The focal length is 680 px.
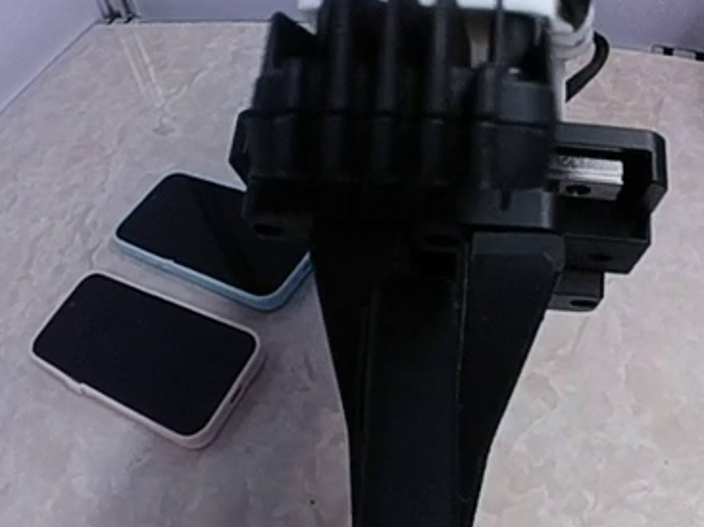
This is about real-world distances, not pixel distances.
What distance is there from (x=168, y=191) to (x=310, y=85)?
0.41m

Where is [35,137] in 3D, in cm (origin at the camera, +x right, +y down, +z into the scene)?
(-30.1, -12.0, 59.2)

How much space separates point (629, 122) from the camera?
458 millimetres

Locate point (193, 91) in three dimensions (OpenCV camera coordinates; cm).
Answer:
(-14.2, -15.3, 58.4)

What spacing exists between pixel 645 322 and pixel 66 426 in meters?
0.33

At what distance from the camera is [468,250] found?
136 millimetres

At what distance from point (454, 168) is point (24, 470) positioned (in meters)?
0.36

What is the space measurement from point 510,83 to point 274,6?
70.9 cm

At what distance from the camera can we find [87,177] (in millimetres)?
527

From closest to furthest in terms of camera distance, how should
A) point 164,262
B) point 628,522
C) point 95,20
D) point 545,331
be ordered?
point 628,522, point 545,331, point 164,262, point 95,20

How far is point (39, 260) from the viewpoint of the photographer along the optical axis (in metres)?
0.47

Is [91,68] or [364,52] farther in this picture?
[91,68]

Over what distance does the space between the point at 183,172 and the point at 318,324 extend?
192 millimetres

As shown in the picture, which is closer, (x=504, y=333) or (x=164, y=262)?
(x=504, y=333)

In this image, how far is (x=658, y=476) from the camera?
0.944ft

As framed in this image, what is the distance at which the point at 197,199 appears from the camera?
0.46m

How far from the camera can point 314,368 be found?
366 mm

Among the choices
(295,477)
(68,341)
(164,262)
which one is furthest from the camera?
(164,262)

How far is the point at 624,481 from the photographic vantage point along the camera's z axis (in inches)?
11.40

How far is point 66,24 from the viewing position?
0.74 m

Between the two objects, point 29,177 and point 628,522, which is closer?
point 628,522

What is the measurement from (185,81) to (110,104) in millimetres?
76

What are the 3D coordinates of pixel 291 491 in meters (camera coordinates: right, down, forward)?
(-0.030, 0.111, 0.320)
